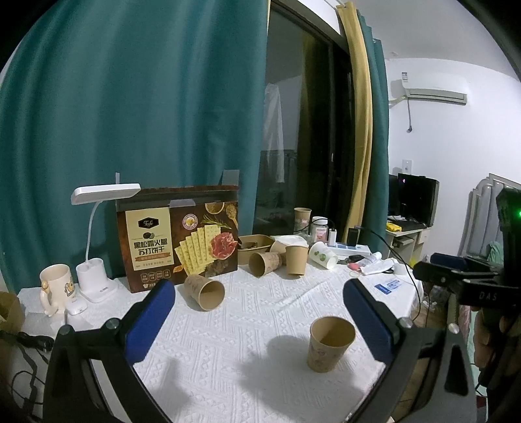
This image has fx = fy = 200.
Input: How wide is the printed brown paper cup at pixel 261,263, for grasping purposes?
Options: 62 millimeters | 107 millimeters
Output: 62 millimeters
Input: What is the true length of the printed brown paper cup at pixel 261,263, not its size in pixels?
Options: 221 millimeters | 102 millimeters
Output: 102 millimeters
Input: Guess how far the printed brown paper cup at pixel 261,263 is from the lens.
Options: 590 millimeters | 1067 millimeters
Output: 590 millimeters
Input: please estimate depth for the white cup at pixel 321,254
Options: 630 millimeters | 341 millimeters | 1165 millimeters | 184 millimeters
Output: 630 millimeters
